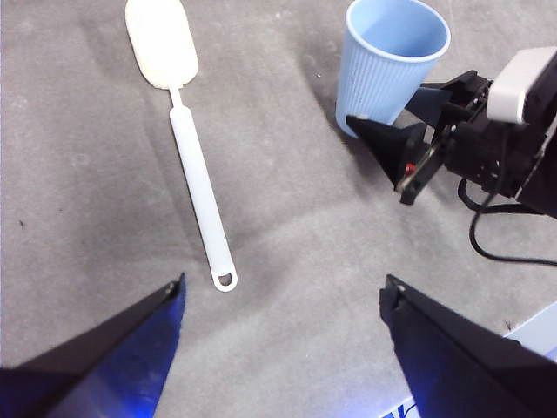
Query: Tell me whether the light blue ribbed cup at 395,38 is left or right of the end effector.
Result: right
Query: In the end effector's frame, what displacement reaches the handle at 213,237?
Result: left by 5.8 cm, down by 6.2 cm, forward by 17.8 cm
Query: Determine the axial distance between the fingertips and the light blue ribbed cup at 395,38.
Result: ~27.6 cm
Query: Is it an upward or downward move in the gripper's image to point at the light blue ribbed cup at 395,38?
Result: up
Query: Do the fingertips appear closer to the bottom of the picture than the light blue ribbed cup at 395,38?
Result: yes
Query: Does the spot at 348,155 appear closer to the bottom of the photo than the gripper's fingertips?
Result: no
